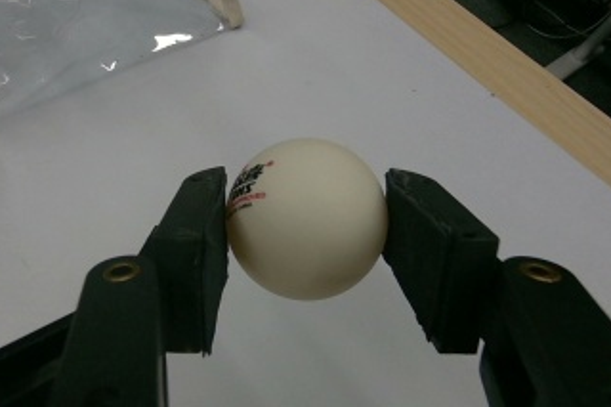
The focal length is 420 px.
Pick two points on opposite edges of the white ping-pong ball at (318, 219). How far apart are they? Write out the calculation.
Actual span ≈ 3.4 cm
Opposite edges: (228, 219), (386, 219)
Span in the image = 386 − 228 = 158 px
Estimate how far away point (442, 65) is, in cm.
29.4
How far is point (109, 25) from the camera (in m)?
0.270
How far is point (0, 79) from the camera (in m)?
0.236
